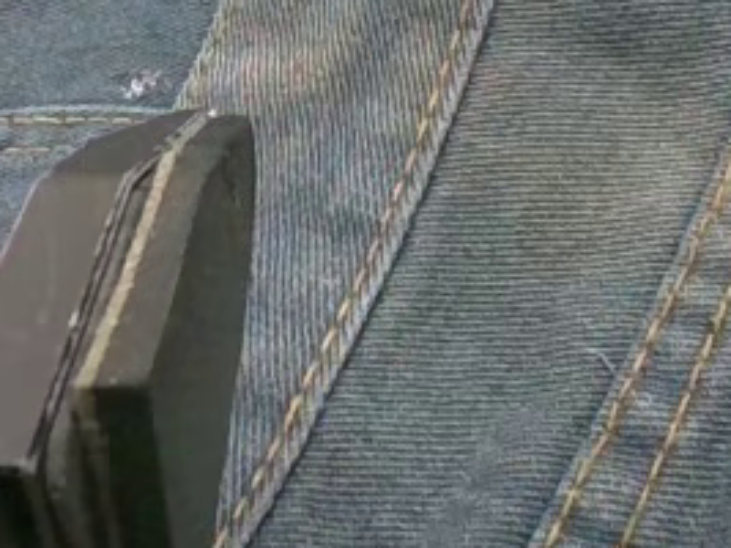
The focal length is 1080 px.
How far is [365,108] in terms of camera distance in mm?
157

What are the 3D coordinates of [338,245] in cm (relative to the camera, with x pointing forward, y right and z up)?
(14.9, -0.4, 0.4)

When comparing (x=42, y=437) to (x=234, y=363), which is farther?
(x=234, y=363)

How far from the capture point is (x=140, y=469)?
0.066m

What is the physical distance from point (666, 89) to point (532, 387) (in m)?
0.048

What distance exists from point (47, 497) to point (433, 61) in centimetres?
10.9

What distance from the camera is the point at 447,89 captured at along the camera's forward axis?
15.5 centimetres

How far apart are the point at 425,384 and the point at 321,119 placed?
43 mm

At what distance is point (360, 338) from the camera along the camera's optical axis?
14.3cm

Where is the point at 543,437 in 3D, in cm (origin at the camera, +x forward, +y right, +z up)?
(13.3, 2.2, -2.0)

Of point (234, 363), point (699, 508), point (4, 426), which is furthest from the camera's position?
point (699, 508)

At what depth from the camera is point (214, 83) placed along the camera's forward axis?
0.167 meters

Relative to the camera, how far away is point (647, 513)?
0.410 feet

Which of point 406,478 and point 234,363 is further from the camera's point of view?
point 406,478

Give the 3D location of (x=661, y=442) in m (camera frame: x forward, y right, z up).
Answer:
(0.129, 0.035, -0.020)

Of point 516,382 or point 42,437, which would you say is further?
point 516,382

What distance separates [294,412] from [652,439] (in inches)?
1.74

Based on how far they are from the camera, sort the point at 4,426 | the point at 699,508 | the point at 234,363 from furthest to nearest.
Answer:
the point at 699,508 > the point at 234,363 > the point at 4,426

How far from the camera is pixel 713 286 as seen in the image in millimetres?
136

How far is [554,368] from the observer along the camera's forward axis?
137mm

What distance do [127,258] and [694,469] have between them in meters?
0.082

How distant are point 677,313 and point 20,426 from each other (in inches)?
3.76

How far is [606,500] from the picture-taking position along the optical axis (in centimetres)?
12.7
